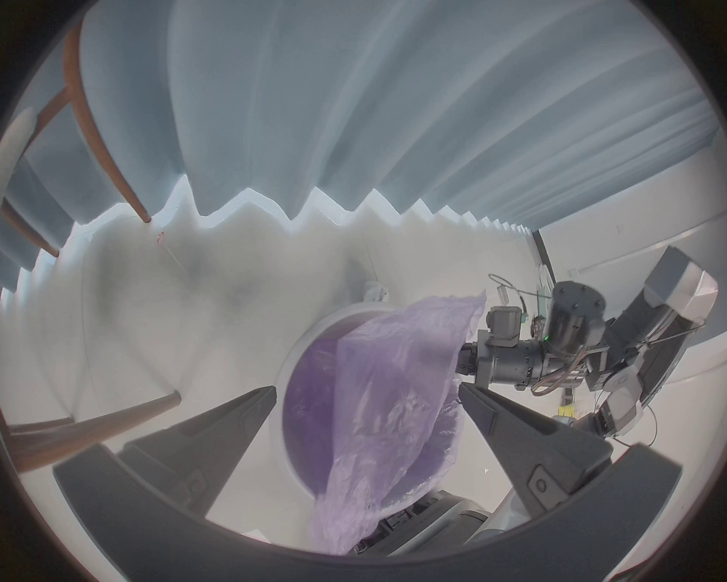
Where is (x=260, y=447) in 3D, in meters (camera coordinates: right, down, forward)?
(-0.224, 0.337, 0.321)

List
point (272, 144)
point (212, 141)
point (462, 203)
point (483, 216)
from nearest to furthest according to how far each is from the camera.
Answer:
point (212, 141) → point (272, 144) → point (462, 203) → point (483, 216)

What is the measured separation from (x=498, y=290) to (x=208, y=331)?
1.262 m

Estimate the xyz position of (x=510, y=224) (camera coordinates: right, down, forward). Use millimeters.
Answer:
(1166, -526, 1292)

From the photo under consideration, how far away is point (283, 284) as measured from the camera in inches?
17.77

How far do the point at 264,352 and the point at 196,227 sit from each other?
350 mm

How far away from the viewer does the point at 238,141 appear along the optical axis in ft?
0.915

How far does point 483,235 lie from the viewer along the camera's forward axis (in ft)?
3.372

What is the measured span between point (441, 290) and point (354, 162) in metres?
0.527

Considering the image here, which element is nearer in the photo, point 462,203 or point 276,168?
point 276,168

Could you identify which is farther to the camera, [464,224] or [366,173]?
[464,224]

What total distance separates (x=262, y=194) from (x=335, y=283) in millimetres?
304

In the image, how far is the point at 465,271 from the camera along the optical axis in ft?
2.708

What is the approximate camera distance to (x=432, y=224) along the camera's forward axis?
781 mm

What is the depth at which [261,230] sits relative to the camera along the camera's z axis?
0.454 m

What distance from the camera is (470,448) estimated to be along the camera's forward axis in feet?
2.063

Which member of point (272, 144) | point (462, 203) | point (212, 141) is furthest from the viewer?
point (462, 203)

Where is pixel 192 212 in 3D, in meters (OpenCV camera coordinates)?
(-0.436, -0.199, 0.376)

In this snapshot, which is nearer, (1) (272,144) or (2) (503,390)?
(1) (272,144)

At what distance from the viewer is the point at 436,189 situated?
0.657 meters

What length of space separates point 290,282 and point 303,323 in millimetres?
104

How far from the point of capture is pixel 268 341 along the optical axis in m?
0.407

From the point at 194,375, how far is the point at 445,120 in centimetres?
79.4
